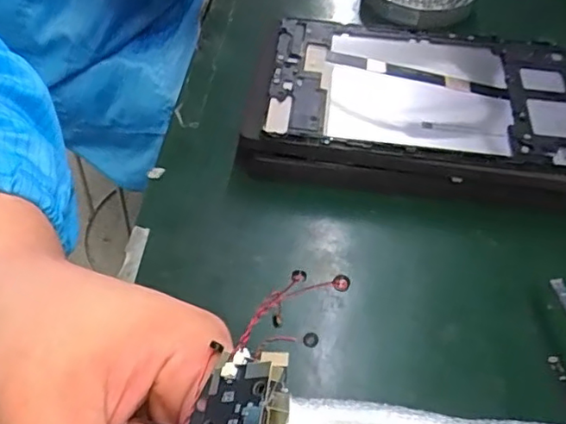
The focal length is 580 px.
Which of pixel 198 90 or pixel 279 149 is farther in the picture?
pixel 198 90

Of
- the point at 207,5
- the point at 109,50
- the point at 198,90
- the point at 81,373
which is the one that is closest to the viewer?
the point at 81,373

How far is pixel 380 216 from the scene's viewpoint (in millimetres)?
434

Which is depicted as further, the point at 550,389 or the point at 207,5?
the point at 207,5

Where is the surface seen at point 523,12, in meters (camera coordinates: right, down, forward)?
(0.336, -0.280, 0.856)

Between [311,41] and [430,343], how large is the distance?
0.879ft

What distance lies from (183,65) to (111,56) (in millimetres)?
107

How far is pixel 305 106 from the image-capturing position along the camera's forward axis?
434 mm

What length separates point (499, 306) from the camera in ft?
1.285

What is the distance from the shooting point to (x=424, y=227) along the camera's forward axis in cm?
43.2

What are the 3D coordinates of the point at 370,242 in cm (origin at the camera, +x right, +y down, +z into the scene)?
(6.1, 2.2, 41.6)

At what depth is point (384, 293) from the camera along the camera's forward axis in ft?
1.274

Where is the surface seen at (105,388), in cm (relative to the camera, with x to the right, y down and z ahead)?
(-5.2, 5.2, 16.5)

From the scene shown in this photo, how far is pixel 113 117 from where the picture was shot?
80.8 cm

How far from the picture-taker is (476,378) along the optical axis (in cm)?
35.7

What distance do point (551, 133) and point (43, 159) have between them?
0.352 m

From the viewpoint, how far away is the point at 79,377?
16.3cm

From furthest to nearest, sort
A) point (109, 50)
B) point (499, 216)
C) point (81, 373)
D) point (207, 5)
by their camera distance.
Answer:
point (109, 50)
point (207, 5)
point (499, 216)
point (81, 373)

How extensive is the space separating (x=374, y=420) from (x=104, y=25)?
2.096ft

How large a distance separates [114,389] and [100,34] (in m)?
0.676

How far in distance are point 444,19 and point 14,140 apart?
0.472 metres

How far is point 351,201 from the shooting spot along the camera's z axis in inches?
17.33

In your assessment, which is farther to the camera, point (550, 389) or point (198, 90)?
point (198, 90)
